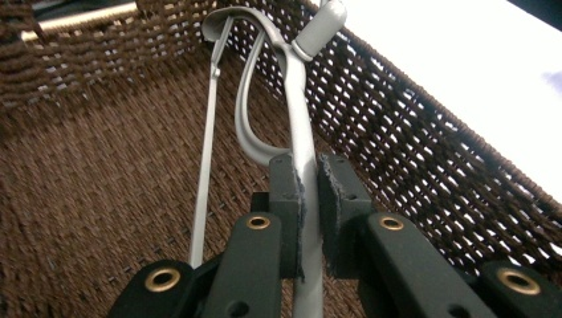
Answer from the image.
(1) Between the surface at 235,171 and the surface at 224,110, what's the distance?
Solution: 0.075 metres
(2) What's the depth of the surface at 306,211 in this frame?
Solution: 0.092 metres
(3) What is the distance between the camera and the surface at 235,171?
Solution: 0.271 metres
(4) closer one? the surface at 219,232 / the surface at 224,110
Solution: the surface at 219,232
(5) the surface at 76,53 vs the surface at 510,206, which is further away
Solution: the surface at 76,53
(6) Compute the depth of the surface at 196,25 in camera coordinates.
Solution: 0.325 metres
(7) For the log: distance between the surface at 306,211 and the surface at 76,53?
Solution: 0.282 metres
